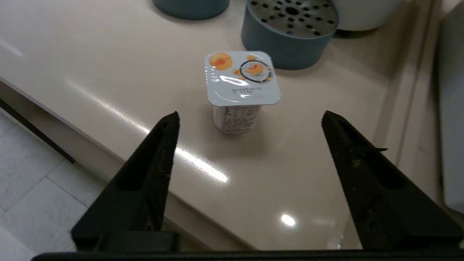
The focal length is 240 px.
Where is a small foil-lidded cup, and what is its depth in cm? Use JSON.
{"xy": [242, 86], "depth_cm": 21.6}
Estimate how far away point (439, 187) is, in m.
0.257
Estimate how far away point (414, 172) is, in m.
0.264
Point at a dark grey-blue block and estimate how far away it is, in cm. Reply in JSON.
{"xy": [205, 11], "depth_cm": 33.8}
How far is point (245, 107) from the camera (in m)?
0.220
